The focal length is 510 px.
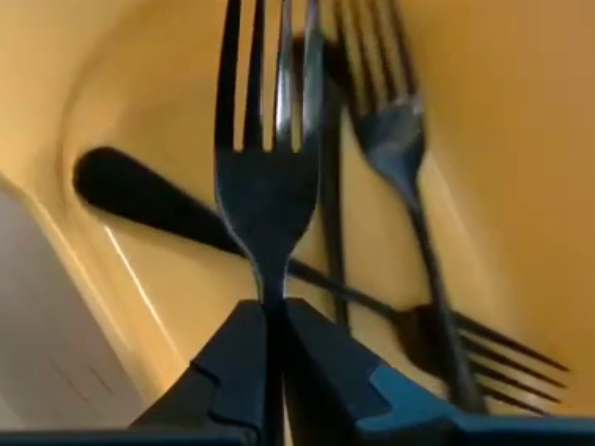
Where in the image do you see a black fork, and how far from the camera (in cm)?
(267, 191), 10.3 cm

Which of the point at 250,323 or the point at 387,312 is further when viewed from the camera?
the point at 387,312

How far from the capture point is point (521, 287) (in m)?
0.189

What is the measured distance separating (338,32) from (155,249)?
0.089m

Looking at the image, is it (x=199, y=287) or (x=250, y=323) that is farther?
(x=199, y=287)

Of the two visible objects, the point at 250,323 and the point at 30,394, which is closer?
the point at 250,323

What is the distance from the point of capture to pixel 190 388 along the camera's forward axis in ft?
0.215

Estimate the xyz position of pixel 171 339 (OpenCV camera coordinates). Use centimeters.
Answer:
(-3.9, 3.6, 15.2)

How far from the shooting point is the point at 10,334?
0.135 meters

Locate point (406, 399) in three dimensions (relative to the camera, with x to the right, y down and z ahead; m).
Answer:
(0.013, 0.022, 0.067)

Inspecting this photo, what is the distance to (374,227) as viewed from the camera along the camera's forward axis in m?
0.177

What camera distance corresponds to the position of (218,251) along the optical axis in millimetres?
159

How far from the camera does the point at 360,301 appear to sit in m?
0.175

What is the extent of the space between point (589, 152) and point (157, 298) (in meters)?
0.127

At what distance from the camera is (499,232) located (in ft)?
0.600

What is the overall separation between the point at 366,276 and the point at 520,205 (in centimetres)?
5.3

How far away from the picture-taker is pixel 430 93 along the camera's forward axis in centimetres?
17.5

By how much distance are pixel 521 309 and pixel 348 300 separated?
0.213 ft
